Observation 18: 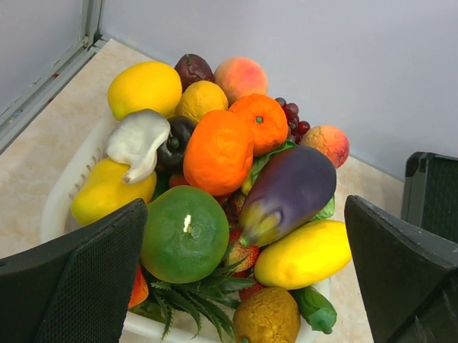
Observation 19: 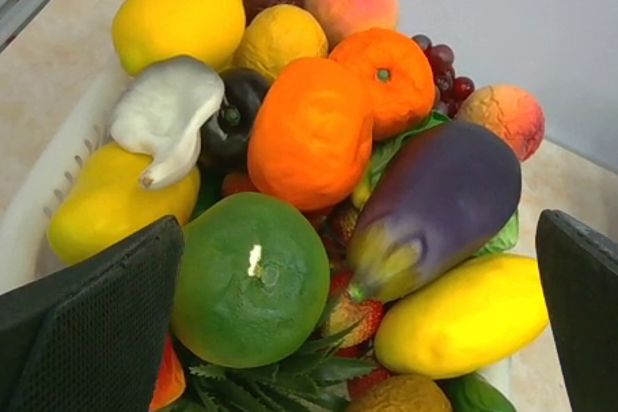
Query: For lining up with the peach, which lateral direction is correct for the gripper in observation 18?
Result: Right
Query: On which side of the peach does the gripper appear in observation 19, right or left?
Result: Left
